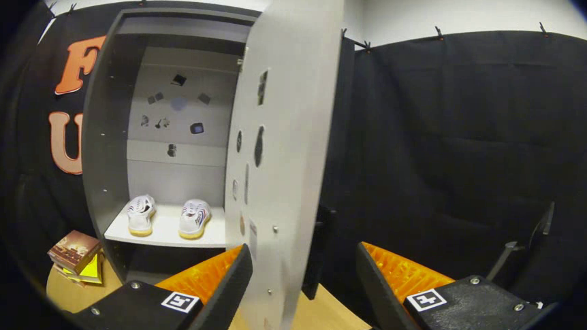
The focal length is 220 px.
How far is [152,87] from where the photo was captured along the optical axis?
23.67 inches

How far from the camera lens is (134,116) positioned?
0.59 meters

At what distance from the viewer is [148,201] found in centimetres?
53.0

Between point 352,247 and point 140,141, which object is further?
point 352,247

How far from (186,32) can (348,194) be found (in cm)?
109.3

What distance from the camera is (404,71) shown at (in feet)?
2.91

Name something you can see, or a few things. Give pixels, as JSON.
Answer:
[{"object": "wooden table", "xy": [314, 326]}, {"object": "dark stand", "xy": [522, 248]}, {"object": "grey shoe cabinet", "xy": [103, 126]}]

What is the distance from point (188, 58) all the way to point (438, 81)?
992 mm

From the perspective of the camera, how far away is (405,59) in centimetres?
88.0

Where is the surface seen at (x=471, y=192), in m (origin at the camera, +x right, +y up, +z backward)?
(0.648, -0.128, -0.622)

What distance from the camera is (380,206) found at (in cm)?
99.3

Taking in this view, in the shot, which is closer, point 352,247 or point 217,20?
point 217,20

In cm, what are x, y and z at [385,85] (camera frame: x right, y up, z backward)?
(46.4, 46.4, -100.2)

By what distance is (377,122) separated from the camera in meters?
1.04

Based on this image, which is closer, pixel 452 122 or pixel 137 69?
pixel 137 69

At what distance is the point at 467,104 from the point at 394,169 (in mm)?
468

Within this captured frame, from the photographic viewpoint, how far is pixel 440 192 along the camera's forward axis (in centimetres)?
73.9

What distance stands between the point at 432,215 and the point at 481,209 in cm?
22.1
